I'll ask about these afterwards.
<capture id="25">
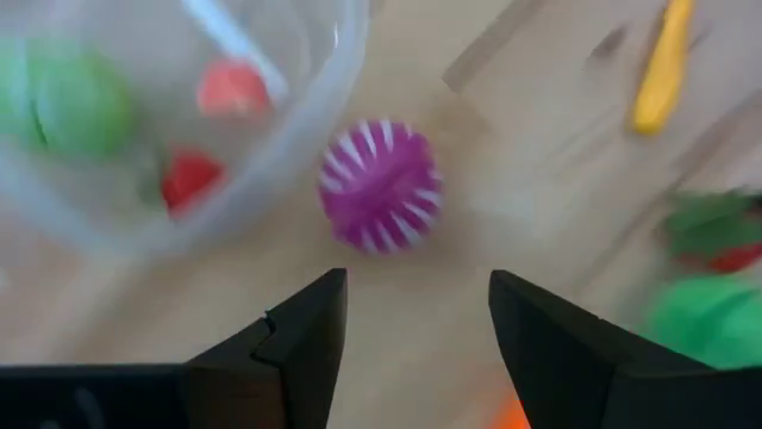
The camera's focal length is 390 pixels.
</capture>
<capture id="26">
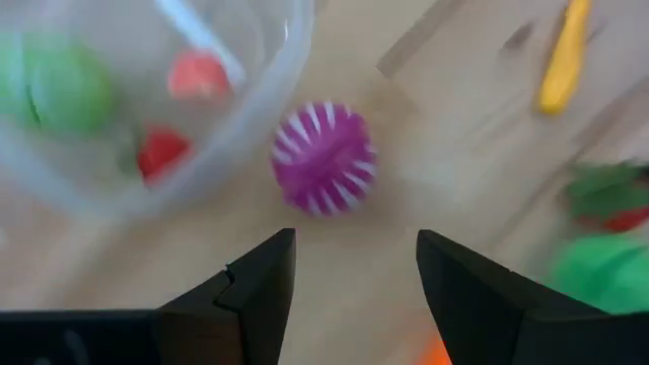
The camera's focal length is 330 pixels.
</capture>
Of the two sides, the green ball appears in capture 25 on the left.
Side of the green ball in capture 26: left.
